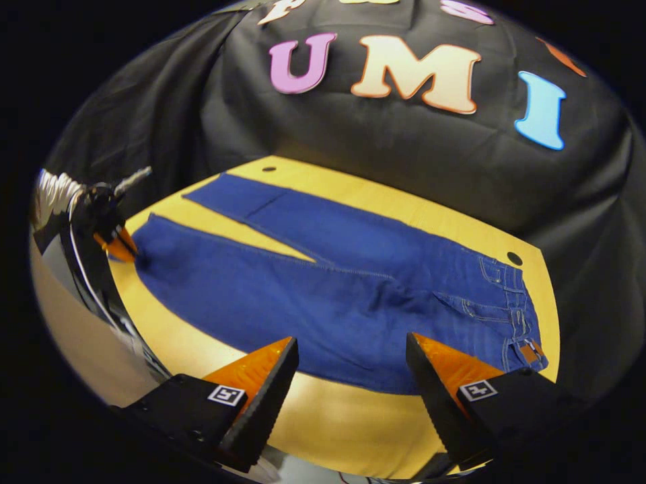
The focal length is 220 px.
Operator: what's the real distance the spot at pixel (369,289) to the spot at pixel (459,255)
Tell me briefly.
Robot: Looks like 24.0 cm.
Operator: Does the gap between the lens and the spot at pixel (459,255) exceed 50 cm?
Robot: no
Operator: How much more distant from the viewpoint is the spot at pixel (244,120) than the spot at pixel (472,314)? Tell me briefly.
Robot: About 46.5 cm further away.
